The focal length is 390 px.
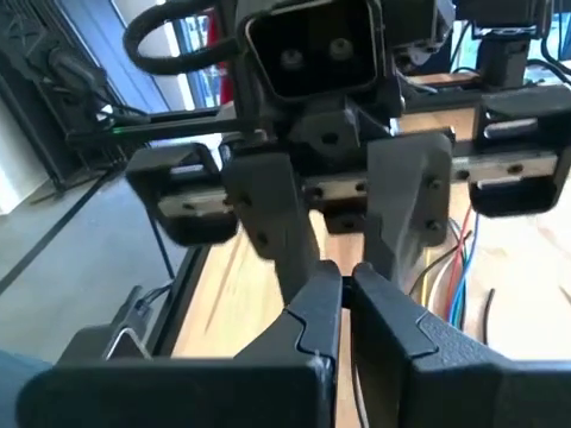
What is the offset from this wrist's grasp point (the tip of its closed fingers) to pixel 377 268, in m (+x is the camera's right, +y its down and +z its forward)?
(0.013, -0.001, 0.018)

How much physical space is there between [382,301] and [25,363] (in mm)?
583

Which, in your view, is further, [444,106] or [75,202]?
[75,202]

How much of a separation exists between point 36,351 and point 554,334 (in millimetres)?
1555

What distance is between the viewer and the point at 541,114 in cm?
12.9

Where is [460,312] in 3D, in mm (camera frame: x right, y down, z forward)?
(109, 61, 233)

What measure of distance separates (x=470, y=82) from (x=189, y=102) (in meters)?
2.79

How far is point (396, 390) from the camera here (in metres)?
0.06

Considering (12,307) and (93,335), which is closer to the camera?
(93,335)

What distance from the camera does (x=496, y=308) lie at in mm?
230

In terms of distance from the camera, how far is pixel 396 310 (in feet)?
0.24

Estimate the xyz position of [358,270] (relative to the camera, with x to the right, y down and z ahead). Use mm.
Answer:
(19, 14, 97)

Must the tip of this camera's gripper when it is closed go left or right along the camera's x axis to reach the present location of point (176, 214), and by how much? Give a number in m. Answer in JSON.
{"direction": "left", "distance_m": 0.070}

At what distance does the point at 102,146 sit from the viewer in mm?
582

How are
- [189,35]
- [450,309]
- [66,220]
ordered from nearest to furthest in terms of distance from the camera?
1. [450,309]
2. [66,220]
3. [189,35]

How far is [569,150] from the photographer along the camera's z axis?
0.459 ft

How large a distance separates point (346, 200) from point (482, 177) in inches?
2.30

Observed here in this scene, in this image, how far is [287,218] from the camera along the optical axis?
0.15 meters

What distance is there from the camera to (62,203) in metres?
2.27

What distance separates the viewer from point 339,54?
144 millimetres

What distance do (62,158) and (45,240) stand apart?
727 millimetres

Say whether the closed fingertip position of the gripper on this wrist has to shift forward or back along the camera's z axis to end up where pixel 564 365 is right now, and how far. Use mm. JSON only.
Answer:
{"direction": "back", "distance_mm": 74}

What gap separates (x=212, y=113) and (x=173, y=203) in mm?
423

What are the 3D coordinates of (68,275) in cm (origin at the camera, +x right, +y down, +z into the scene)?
(-91.3, 25.9, 167.6)

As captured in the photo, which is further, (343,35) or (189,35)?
(189,35)

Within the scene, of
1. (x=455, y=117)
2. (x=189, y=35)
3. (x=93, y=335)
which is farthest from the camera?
(x=189, y=35)

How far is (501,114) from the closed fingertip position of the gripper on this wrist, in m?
0.09
